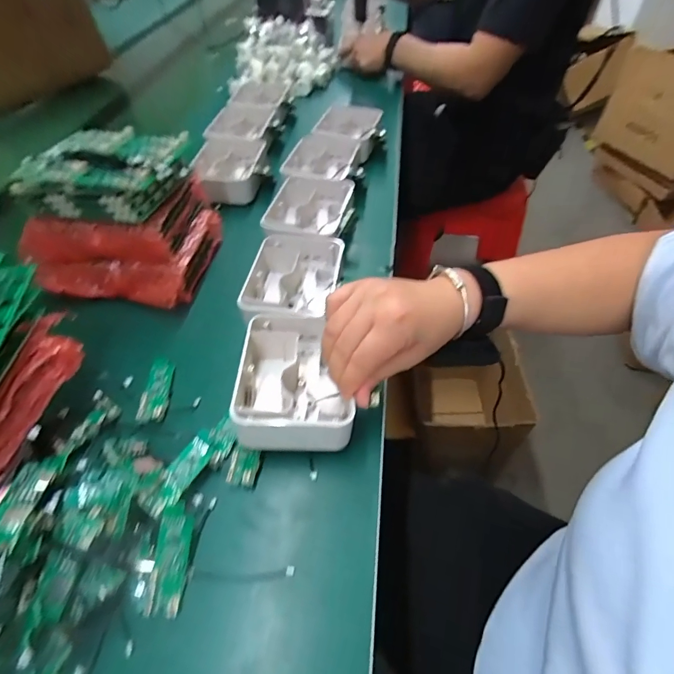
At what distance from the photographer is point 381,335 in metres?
0.29

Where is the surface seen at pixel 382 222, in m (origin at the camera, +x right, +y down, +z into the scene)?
(0.082, -0.207, 0.693)

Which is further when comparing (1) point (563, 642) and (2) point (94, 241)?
(2) point (94, 241)

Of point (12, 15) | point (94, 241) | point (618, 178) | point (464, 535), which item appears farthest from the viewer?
point (618, 178)

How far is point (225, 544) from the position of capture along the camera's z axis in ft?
0.96

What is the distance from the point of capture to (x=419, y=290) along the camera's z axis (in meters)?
0.32

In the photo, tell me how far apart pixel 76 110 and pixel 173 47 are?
30.9 cm

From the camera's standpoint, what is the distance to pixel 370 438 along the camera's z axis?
33.5cm

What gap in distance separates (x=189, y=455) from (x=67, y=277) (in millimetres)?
279

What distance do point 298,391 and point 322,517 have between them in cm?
11.0

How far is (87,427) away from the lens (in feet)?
1.14

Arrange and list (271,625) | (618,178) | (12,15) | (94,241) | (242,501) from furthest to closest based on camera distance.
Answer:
1. (618,178)
2. (12,15)
3. (94,241)
4. (242,501)
5. (271,625)

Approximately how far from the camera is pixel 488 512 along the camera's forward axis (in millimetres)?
489

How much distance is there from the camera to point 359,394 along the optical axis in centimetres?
31.1

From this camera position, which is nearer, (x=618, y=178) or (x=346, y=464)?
(x=346, y=464)

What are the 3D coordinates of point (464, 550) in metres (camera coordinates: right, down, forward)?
(0.156, 0.260, 0.467)

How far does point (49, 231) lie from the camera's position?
41.6cm

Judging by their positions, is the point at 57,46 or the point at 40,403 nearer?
the point at 40,403

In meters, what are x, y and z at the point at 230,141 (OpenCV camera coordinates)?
(-0.175, -0.321, 0.628)

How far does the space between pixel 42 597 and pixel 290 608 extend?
162 millimetres

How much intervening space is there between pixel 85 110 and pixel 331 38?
27.31 inches

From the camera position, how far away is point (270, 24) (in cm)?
84.5

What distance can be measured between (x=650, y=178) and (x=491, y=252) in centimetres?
60.0
